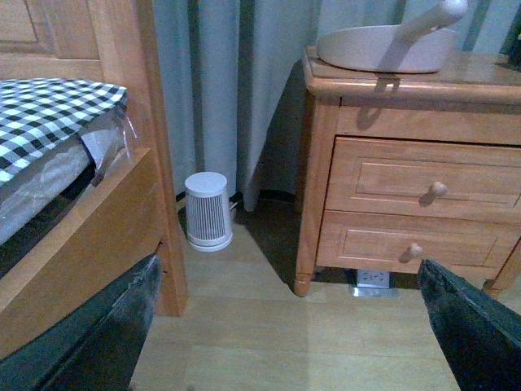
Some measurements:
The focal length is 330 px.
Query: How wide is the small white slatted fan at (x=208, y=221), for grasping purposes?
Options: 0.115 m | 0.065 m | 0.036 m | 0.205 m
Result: 0.115 m
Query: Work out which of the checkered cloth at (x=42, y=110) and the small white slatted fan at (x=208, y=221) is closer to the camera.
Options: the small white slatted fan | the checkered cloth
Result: the checkered cloth
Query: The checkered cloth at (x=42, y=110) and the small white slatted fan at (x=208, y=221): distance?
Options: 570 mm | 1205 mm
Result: 570 mm
